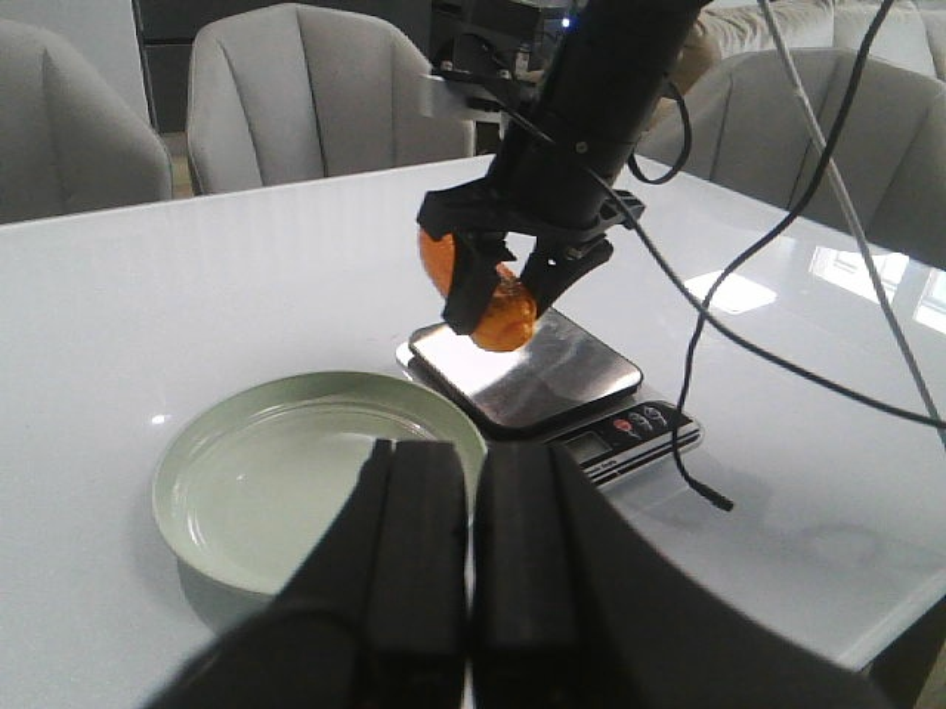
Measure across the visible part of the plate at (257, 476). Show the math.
Actual span ≈ 19.2 cm
Edge pixels: (164, 536), (449, 402)
Apparent span = √((449 − 164)² + (536 − 402)²) = 315 px
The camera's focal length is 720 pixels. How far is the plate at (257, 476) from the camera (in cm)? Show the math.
Distance from the camera = focal length × actual span ÷ apparent span = 720 × 19.2 ÷ 315 = 43.9 cm
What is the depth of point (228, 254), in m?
0.751
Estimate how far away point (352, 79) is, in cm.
124.6
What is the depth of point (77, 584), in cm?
38.6
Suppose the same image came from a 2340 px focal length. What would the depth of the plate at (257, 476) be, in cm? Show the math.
Distance from the camera = focal length × actual span ÷ apparent span = 2340 × 19.2 ÷ 315 = 142.6 cm
